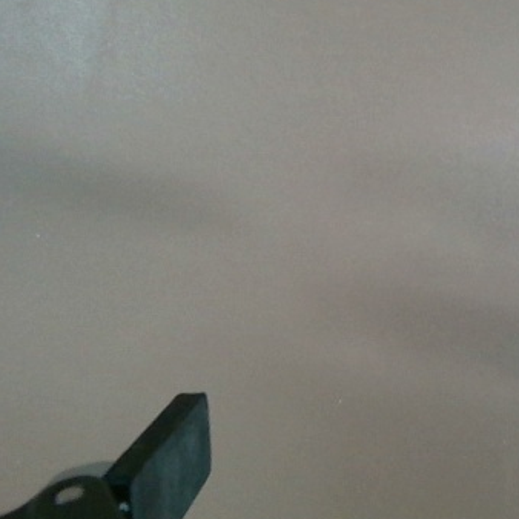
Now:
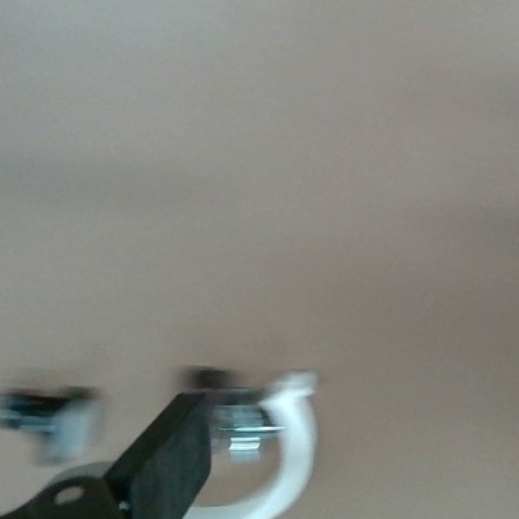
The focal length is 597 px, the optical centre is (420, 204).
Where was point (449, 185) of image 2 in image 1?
[249, 362]
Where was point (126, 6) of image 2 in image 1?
out of view
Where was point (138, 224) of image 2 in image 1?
out of view
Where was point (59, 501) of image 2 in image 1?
on the gripper
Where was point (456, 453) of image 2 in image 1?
out of view
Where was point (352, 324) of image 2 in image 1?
hidden
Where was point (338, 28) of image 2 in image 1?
[143, 170]
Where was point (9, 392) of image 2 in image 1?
out of view
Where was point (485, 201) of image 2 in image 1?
[291, 387]
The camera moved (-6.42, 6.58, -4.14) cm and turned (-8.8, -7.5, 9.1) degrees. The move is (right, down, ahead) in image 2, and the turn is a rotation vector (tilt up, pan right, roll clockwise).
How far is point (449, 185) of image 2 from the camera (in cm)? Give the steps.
In image 1: (249, 362)
Lens distortion: small
Without the rotation = (249, 362) rotated by (8.8, 7.5, -9.1) degrees = (353, 282)
Shift in y = 282 - 185 = 97 px
Pixels from centre = 282 - 204 = 78 px
Depth = (focal length * move down - pixels from centre * move ahead) / shift = (597 * 6.58 - 78 * (-4.14)) / 97 = (3928.26 - (-322.92)) / 97 = 4251.18 / 97 = 43.8 cm
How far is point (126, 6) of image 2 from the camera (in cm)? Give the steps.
In image 1: out of view, so can't triangulate
Depth by eye ≈ 37.8 cm
